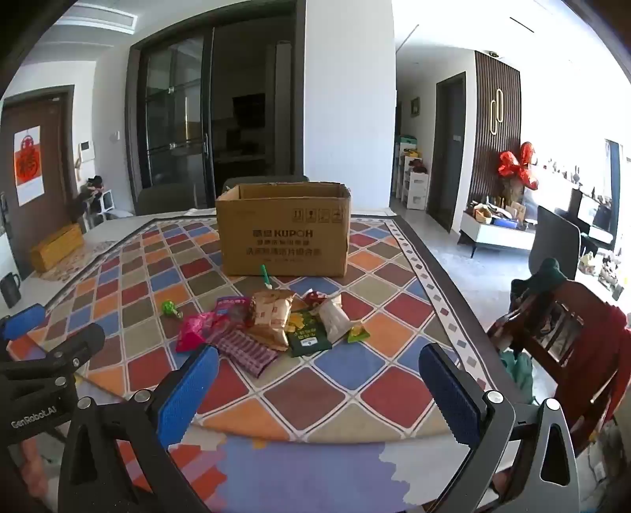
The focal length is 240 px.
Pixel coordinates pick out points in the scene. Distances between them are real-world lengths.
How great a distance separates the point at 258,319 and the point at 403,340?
19.5cm

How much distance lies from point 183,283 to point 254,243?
17.2 cm

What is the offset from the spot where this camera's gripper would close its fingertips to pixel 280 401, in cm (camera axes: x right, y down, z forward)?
(-4.1, 10.0, 9.9)

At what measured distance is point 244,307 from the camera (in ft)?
1.16

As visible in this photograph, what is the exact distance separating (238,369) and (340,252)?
0.839 ft

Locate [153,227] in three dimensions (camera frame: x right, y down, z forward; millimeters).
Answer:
(-614, -165, 740)

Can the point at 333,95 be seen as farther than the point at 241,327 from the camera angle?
Yes

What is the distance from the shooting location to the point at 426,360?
3.85 inches

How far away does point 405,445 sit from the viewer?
0.18 metres

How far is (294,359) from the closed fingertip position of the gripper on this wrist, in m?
0.18

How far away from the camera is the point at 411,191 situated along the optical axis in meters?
3.42

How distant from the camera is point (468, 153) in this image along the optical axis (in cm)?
206.8

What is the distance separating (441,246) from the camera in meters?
2.39

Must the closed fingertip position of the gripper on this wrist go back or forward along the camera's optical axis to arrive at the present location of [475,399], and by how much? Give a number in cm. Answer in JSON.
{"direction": "back", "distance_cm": 6.9}

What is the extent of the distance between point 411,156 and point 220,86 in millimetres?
3001

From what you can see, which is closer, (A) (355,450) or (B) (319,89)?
(A) (355,450)

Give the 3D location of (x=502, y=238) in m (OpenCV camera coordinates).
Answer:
(1.882, -0.341, 1.965)

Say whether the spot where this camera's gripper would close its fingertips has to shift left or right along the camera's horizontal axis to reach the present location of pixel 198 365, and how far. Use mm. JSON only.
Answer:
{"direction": "left", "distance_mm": 50}

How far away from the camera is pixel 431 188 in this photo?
10.705 ft

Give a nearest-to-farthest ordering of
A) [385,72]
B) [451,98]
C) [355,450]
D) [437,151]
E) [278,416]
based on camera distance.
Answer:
[355,450]
[278,416]
[385,72]
[451,98]
[437,151]

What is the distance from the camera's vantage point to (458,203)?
2.45 m

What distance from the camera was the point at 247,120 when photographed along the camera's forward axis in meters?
2.06

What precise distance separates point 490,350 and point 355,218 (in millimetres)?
589

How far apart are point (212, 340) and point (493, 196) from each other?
9.621ft

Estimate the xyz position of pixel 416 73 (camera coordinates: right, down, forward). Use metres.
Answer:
(1.551, -3.168, 2.676)

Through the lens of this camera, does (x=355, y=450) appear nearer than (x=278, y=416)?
Yes

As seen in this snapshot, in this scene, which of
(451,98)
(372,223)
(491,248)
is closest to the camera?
(372,223)
